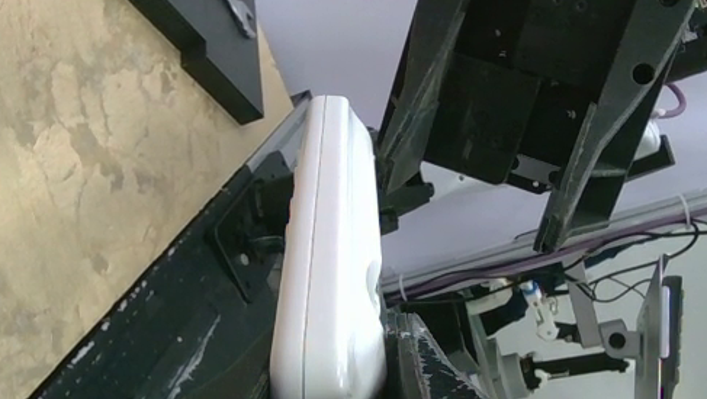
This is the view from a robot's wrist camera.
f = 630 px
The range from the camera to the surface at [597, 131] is 21.2 centimeters.
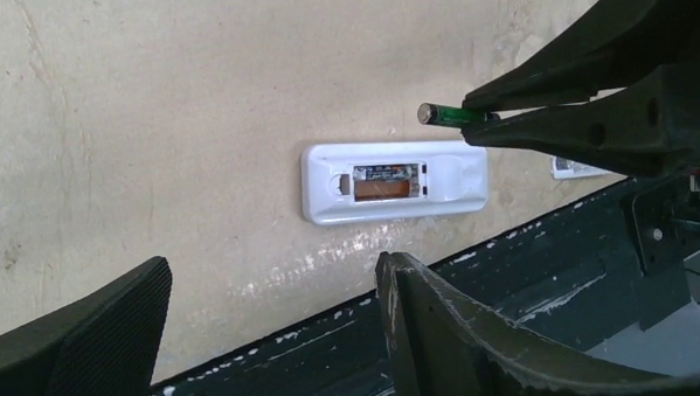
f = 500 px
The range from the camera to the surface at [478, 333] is 9.0 centimeters.
